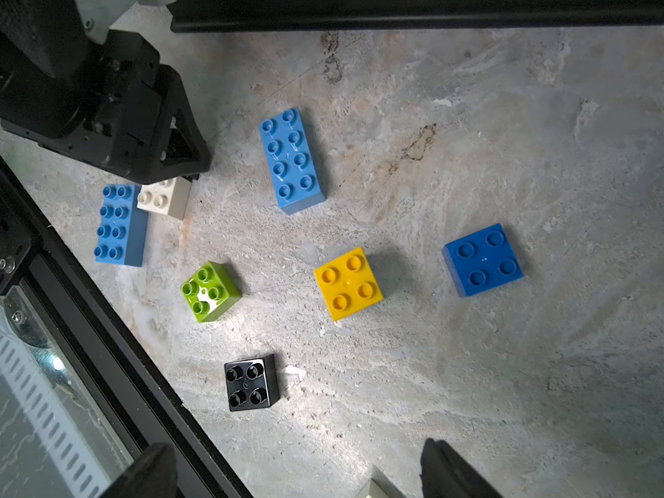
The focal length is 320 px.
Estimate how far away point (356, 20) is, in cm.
22.6
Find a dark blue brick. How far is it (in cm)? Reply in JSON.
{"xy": [482, 258], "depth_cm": 18.2}
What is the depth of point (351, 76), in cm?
22.6
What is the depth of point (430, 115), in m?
0.210
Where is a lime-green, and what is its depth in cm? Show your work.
Pixel: (210, 291)
Endpoints: (188, 304), (232, 279)
Span in the image = sqrt((232 - 188)**2 + (304 - 279)**2) = 51 px
Actual span ~ 3.7 cm
Depth = focal length * actual span / span in the image = 320 * 3.7 / 51 = 23.2 cm
